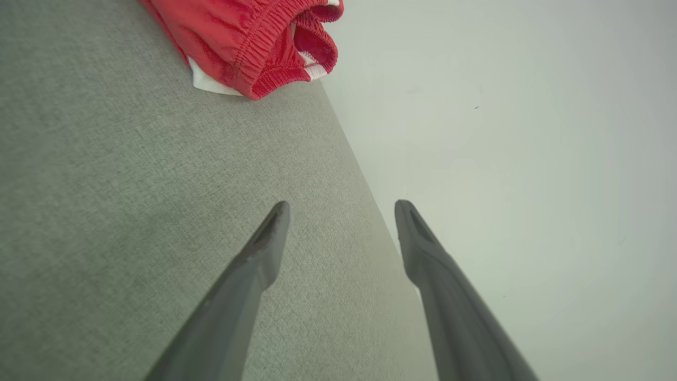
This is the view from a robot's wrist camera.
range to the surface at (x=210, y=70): 6.6 inches
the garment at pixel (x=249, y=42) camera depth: 6.3 inches
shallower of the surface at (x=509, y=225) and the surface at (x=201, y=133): The surface at (x=201, y=133)
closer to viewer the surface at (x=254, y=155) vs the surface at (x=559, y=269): The surface at (x=254, y=155)
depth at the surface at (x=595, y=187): 22.6 inches
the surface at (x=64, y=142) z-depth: 4.3 inches
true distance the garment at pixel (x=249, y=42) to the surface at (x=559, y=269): 35.9 inches
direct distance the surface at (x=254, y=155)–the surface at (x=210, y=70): 2.6 inches
